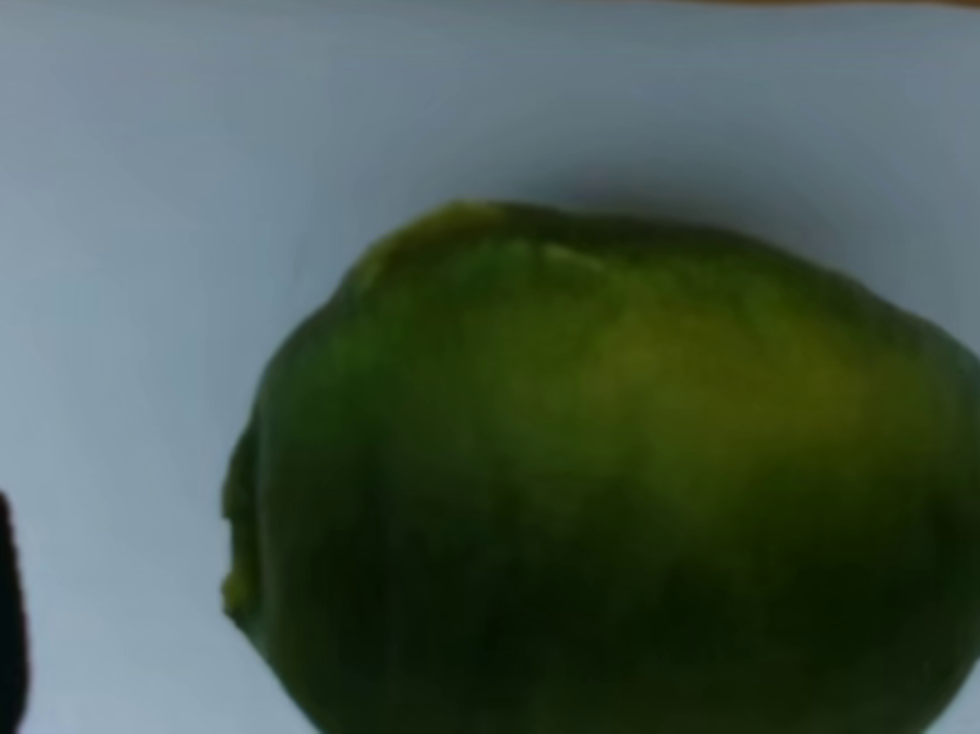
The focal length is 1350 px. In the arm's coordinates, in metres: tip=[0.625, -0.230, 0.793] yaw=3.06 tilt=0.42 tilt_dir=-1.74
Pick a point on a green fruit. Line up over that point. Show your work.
Green fruit: at (580, 473)
Where the gripper would land: (531, 527)
Offset right in the picture ≈ 0.005 m
Offset up in the picture ≈ 0.005 m
Picture right, in the arm's axes = (cos(yaw), sin(yaw)) = (cos(3.06), sin(3.06)) = (-0.997, 0.082)
Picture up, in the arm's axes = (-sin(yaw), cos(yaw)) = (-0.082, -0.997)
Move = offset right × picture right + offset up × picture up = 0.005 × (-0.997, 0.082) + 0.005 × (-0.082, -0.997) = (-0.005, -0.005) m
New position = tip + move = (0.625, -0.230) + (-0.005, -0.005) = (0.620, -0.235) m
Distance to move = √((-0.005)² + (-0.005)²) = 0.007 m
Lined up to begin with (within 0.02 m)? 0.007 < 0.02, so yes
